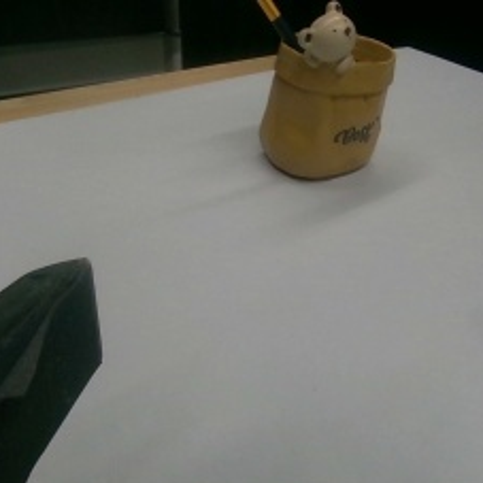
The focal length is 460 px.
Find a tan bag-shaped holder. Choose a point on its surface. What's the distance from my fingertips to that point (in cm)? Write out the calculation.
Where the fingertips would meet: at (310, 282), depth ≈ 11.2 cm
Tan bag-shaped holder: at (320, 130), depth ≈ 29.0 cm
Forward = object depth - fingertip depth = 29.0 - 11.2 = 17.8 cm
Right of the fingertips ≈ 2.3 cm
Down from the fingertips ≈ -8.5 cm
Straight-line distance = √(forward² + right² + down²) = √(17.8² + 2.3² + (-8.5)²) = 19.9 cm
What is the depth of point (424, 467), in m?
0.165
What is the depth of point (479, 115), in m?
0.437
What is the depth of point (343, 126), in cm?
29.1
